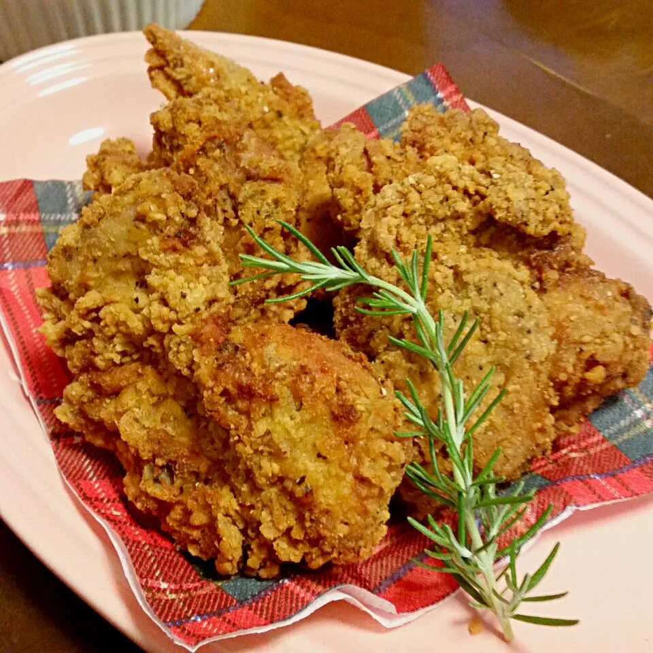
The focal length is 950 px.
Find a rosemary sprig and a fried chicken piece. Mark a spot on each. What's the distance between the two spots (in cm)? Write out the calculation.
Rosemary sprig: pixel (443, 429), depth ≈ 23.0 cm
Fried chicken piece: pixel (252, 446), depth ≈ 23.0 cm
Gap across the image ≈ 4.6 cm
Depth gap = 23.0 − 23.0 = 0.0 cm
Distance = √(gap across the image² + depth gap²) = √(4.6² + 0.0²) = 4.6 cm
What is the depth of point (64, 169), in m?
0.339
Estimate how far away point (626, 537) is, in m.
0.260
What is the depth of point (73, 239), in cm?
25.2
